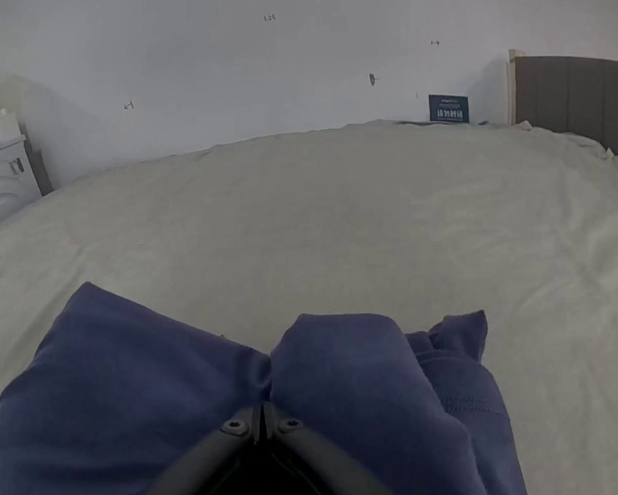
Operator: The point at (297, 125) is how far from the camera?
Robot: 41.8 in
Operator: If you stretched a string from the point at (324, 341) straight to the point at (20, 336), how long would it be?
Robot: 10.4 in
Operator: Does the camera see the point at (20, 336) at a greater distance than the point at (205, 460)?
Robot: Yes
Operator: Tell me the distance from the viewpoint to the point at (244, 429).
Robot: 3.0 in
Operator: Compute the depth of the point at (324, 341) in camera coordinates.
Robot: 4.2 in
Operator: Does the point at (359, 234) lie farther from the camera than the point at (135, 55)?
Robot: No
